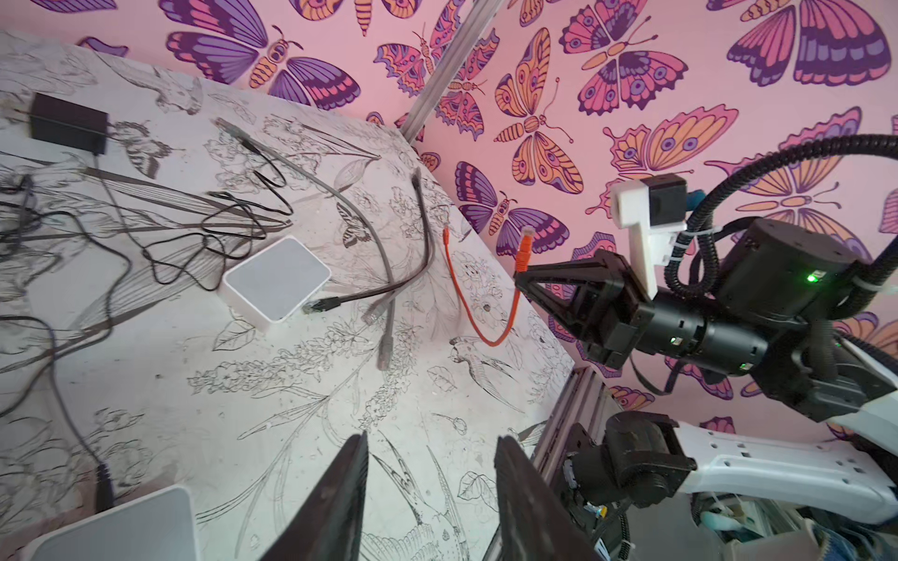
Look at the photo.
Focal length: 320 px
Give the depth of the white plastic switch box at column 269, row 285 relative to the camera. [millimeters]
Around 327 mm.

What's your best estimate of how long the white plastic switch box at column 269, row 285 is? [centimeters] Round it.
10 cm or so.

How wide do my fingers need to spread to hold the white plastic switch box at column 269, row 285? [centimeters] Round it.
Roughly 7 cm.

